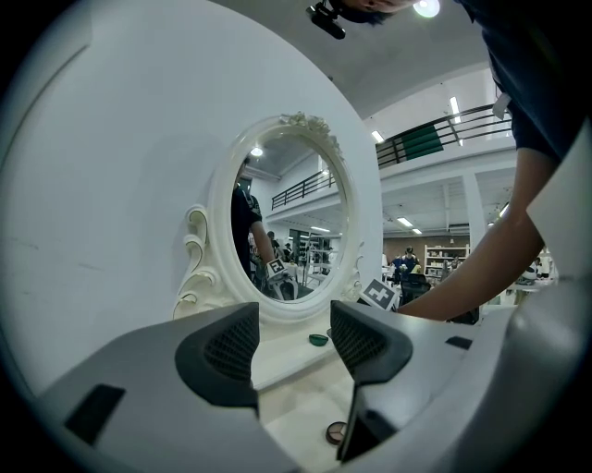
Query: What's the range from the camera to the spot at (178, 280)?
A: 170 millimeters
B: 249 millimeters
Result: B
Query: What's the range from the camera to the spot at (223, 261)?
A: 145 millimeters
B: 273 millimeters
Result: B
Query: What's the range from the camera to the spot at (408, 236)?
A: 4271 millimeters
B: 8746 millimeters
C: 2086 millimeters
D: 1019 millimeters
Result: A
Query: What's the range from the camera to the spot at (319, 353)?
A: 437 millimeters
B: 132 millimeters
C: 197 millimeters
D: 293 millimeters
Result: D
